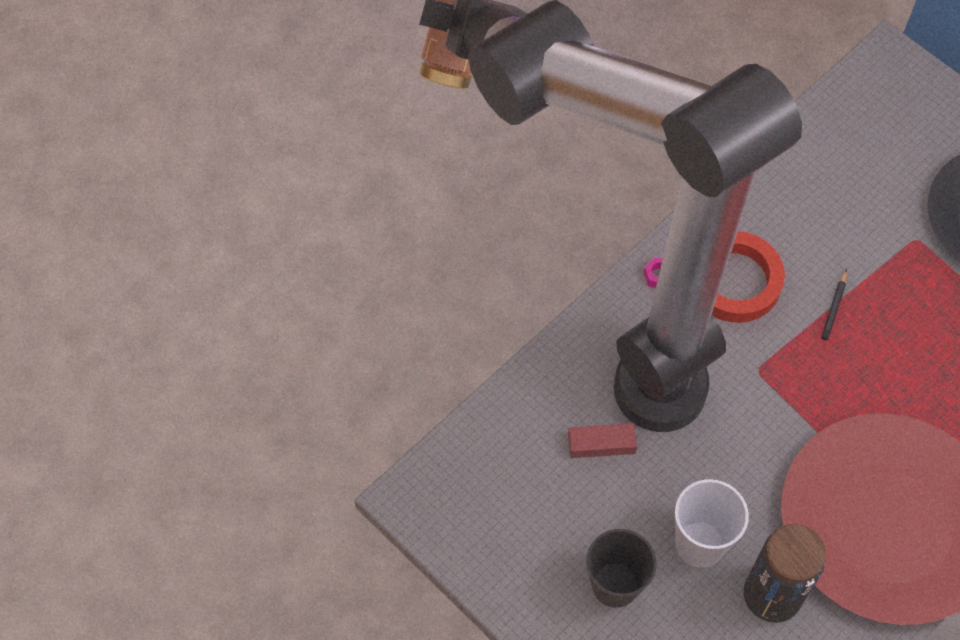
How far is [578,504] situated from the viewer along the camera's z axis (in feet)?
5.921

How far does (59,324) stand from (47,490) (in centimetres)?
31.1

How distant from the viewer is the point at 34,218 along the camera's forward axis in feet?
9.688

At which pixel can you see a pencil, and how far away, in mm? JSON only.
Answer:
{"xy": [834, 307], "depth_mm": 1909}

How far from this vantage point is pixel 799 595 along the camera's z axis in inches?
65.27

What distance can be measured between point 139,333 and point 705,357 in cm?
138.9

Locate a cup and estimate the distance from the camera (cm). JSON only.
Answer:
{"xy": [620, 566], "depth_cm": 176.8}

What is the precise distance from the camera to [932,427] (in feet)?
5.982

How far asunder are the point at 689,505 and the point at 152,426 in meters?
1.286

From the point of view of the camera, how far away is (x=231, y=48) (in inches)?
123.16

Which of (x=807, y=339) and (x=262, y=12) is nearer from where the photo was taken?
(x=807, y=339)

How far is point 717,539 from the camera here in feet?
5.851

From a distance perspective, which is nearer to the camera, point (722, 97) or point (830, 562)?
point (722, 97)

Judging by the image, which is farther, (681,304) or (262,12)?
(262,12)

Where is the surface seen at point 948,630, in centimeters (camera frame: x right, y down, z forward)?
(75.4, 50.0, 262.0)

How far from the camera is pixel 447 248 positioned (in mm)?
2932

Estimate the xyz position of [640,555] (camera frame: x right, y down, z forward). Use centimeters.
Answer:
(17.1, 25.0, 173.0)

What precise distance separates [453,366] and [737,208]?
4.637ft

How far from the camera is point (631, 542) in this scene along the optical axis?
172.5 centimetres
